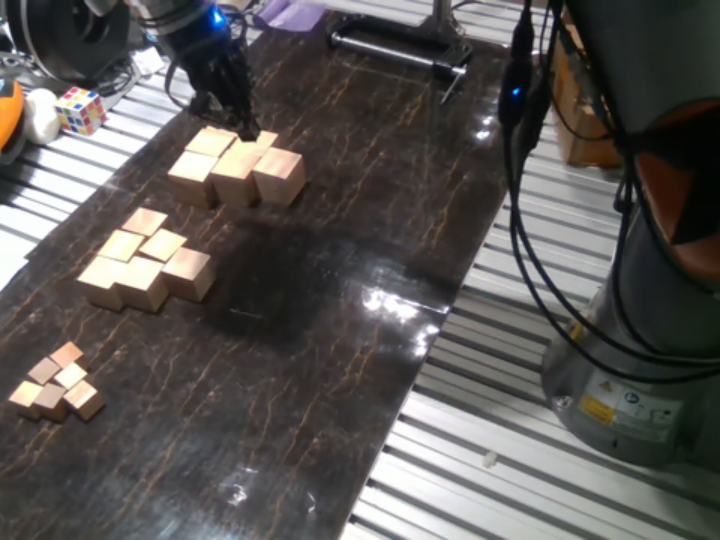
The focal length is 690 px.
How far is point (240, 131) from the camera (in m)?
0.82
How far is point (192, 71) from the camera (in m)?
0.73
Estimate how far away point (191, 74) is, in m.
0.74
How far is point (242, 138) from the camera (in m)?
0.83
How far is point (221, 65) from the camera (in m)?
0.77
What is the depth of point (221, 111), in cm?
76.8
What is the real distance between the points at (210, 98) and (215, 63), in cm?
4.5
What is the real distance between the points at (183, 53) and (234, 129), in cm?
12.3
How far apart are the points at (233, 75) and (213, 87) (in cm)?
3.9
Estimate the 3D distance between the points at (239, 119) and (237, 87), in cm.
3.6
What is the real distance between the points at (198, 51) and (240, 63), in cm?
10.0
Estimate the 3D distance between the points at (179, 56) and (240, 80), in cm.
9.0
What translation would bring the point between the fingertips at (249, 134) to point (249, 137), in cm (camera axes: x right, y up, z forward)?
0.2, -0.6, -1.4
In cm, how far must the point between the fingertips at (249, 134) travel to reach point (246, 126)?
2.5
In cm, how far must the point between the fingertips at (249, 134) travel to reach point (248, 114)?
2.7
